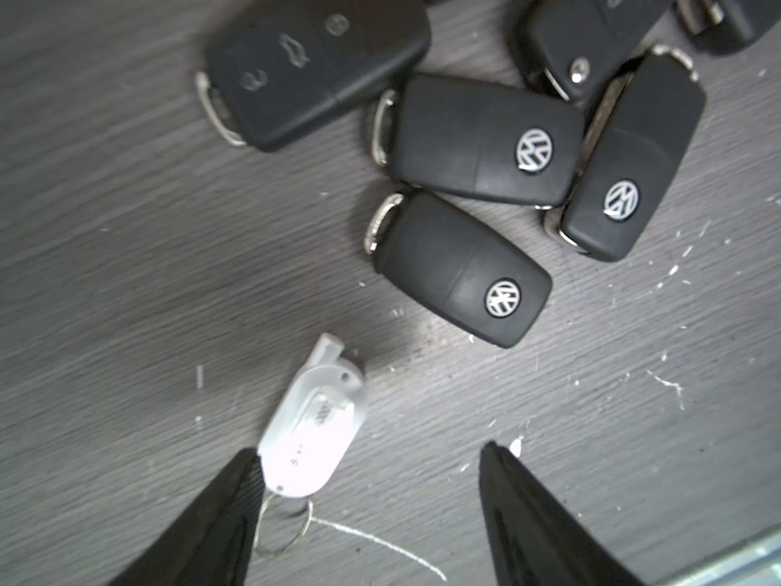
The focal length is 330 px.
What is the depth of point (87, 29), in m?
0.097
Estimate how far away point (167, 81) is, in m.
0.102
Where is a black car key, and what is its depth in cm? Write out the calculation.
Location: (438, 253)
Edge pixels: (374, 216), (537, 315)
Size in pixels = sqrt((537 - 374)**2 + (315 - 216)**2) = 191 px
Real size ~ 6.7 cm
Distance = focal length * real size / size in pixels = 330 * 6.7 / 191 = 11.6 cm
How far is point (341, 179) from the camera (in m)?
0.115
